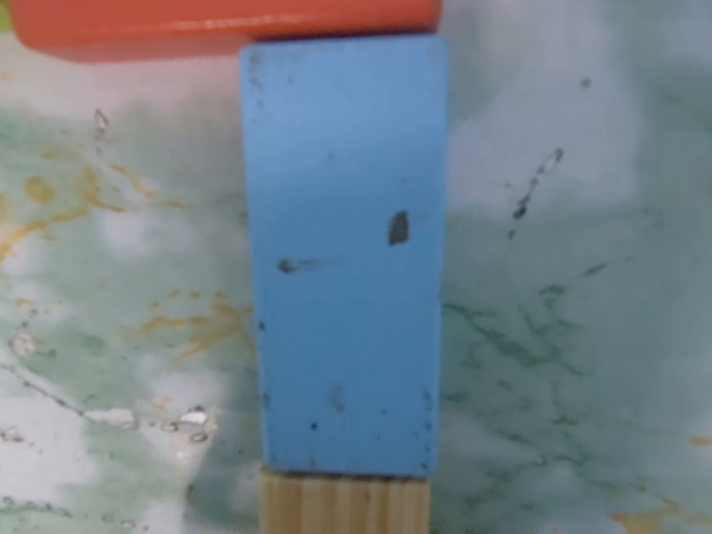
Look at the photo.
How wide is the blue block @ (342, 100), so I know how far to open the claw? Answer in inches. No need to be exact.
1 in

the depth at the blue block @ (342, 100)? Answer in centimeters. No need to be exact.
7 cm

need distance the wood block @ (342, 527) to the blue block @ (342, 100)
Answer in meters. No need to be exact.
0.06 m

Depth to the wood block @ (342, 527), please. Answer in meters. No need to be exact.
0.08 m

